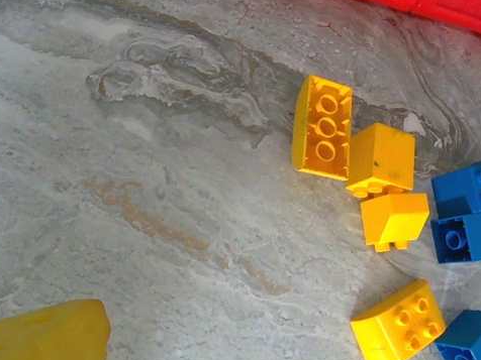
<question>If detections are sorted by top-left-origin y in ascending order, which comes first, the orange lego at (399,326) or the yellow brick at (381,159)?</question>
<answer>the yellow brick</answer>
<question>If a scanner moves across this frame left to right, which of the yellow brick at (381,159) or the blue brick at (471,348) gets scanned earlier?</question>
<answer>the yellow brick</answer>
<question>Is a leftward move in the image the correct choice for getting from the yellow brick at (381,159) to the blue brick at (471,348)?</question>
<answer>no</answer>
